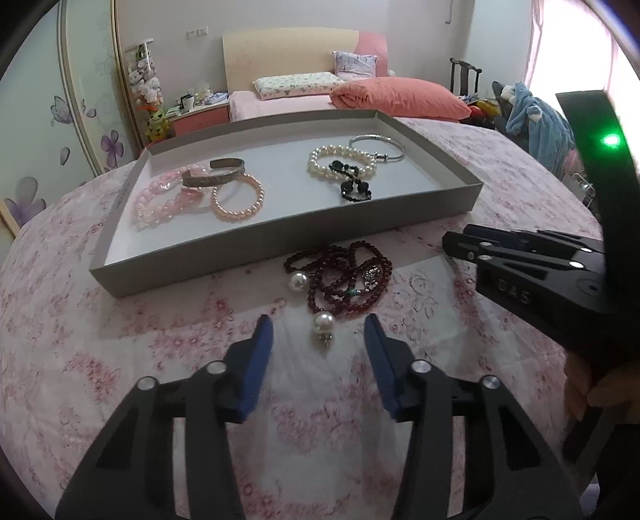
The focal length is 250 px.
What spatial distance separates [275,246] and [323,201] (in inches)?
2.78

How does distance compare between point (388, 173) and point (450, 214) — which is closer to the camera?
point (450, 214)

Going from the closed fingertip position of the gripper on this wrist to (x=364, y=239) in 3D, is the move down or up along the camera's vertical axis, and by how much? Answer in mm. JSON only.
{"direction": "up", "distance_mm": 50}

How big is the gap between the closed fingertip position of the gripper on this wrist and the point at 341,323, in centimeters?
1.4

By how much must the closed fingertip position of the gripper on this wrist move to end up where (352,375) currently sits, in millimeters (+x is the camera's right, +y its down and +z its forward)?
(17, 24, -14)

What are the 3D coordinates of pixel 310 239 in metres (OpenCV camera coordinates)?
(-0.006, -0.014, 0.161)

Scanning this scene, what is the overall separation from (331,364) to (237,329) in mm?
56

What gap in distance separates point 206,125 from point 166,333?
188.9 cm

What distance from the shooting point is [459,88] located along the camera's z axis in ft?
5.742

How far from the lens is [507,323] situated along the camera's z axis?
132 mm

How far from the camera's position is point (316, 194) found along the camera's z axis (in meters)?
0.209

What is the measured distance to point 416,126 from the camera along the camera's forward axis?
35.8 centimetres

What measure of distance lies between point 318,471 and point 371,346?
6.8 centimetres

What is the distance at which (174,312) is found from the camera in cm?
13.5

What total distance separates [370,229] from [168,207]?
0.176 metres

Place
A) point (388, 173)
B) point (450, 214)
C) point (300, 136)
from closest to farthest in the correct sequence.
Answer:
point (450, 214) < point (388, 173) < point (300, 136)

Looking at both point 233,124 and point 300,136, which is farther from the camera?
point 300,136

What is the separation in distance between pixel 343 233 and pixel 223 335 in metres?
0.101

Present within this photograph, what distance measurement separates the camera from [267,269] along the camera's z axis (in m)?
0.159

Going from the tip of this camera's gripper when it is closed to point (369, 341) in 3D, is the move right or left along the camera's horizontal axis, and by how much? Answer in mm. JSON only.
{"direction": "right", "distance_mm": 23}

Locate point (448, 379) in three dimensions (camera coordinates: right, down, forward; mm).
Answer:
(43, 39, 66)

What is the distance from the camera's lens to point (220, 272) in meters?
0.156

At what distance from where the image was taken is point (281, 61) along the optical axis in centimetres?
151.1

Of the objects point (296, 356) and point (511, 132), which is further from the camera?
point (511, 132)

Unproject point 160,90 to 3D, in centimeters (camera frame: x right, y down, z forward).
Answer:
(-125.6, -134.5, 127.6)

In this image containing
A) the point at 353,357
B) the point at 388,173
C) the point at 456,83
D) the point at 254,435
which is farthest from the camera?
the point at 456,83

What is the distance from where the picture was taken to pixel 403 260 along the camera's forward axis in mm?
166
